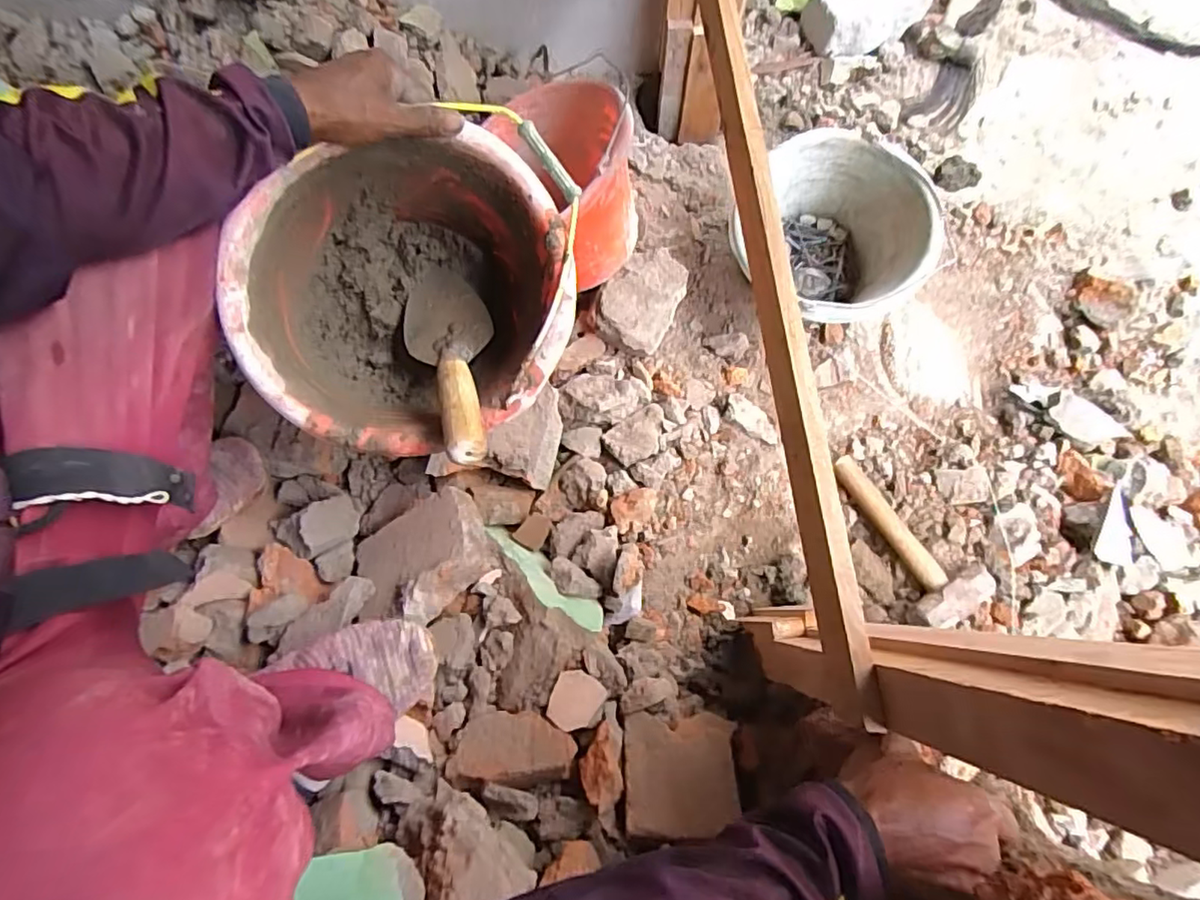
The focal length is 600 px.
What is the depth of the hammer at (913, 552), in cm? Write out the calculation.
Edges: (834, 468), (992, 600)
True span parallel to the image plane ≈ 27.3 cm
Apparent span = √((992 - 834)² + (600 - 468)²) = 206 px
Distance from the camera = focal length × true span / apparent span = 600 × 27.3 / 206 = 79.5 cm
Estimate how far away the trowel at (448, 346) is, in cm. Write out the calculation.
Edges: (449, 270), (449, 458)
True span parallel to the image plane ≈ 18.1 cm
Apparent span = 458 - 270 = 188 px
Distance from the camera = focal length × true span / apparent span = 600 × 18.1 / 188 = 57.8 cm
